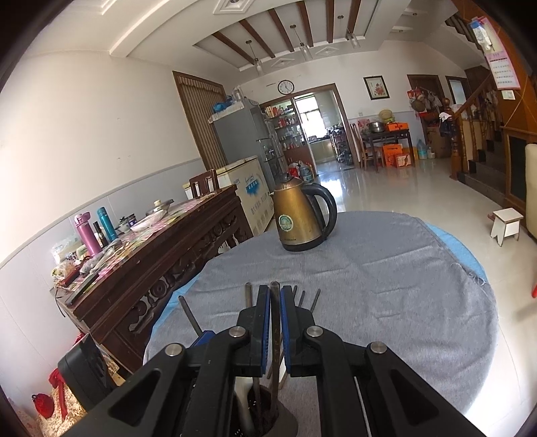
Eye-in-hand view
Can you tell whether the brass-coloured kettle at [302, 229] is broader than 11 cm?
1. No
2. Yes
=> 2
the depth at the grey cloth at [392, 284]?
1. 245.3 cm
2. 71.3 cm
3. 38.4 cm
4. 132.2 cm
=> 3
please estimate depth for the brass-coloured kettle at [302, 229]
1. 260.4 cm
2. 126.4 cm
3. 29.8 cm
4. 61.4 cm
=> 4
